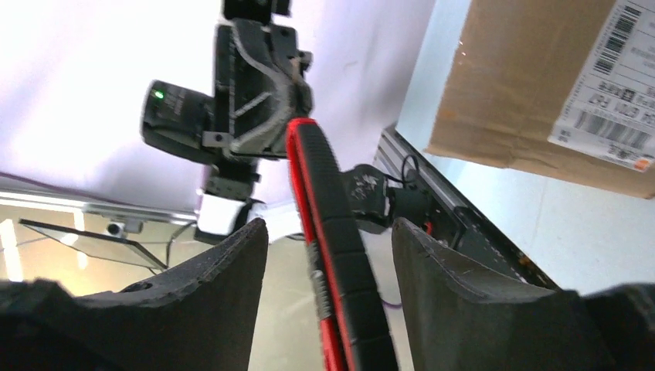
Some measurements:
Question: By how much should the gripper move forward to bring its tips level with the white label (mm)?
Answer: 68 millimetres.

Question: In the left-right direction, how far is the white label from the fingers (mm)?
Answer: 161 millimetres right.

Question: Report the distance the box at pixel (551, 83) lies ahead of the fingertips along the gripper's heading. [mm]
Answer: 79 millimetres.

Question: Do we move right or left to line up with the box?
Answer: Right.

